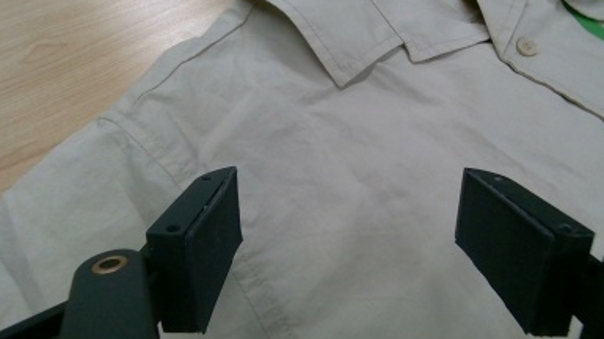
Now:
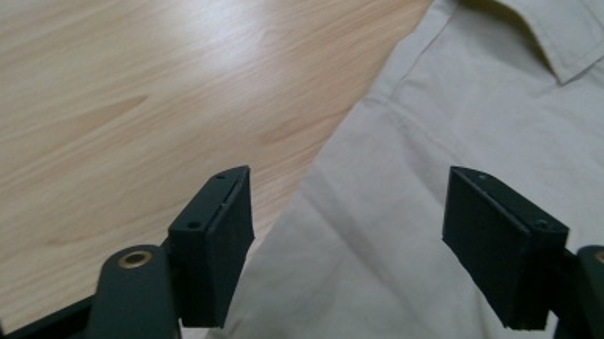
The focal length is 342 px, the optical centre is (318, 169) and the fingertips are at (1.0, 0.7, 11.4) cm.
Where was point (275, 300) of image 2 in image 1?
out of view
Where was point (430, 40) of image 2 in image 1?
[204, 47]
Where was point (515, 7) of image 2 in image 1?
[283, 7]
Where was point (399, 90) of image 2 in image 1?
[137, 105]
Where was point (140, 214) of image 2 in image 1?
out of view
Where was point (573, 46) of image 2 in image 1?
[348, 46]
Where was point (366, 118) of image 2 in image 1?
[88, 140]
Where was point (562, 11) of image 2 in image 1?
[339, 10]
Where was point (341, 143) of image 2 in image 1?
[45, 171]
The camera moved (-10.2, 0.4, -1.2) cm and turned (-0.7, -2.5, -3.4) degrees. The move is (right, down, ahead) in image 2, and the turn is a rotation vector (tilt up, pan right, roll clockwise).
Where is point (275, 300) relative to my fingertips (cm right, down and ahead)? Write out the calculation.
Same point in image 1: out of view, so can't triangulate
Estimated depth ≈ 11.9 cm
Right of the camera = (x - centre x) * depth / focal length = (275 - 318) * 11.9 / 342 = -1.5 cm
Down from the camera = (y - centre y) * depth / focal length = (300 - 169) * 11.9 / 342 = 4.6 cm
From the fingertips = (right, down, depth) - fingertips = (-1.5, 4.6, 11.9) - (1.0, 0.7, 11.4) = (-2.5, 3.9, 0.5) cm
Between the fingers? no
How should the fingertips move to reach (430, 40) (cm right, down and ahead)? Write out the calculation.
Same point in image 1: (204, 47)
Lens distortion: small
Corrected for the turn = (204, 47) rotated by (0.7, 2.5, 3.4) degrees = (227, 38)
Shift in x = 227 - 430 = -203 px
Pixels from centre = 227 - 318 = -91 px
Depth = (focal length * move right - pixels from centre * move ahead) / shift = (342 * (-10.2) - (-91) * (-1.2)) / (-203) = (-3488.4 - 109.2) / (-203) = -3597.6 / (-203) = 17.7 cm
Right of the camera ≈ 5.9 cm
Down from the camera ≈ -6.8 cm
From the fingertips = (right, down, depth) - fingertips = (5.9, -6.8, 17.7) - (1.0, 0.7, 11.4) = (4.9, -7.5, 6.3) cm
Between the fingers? no
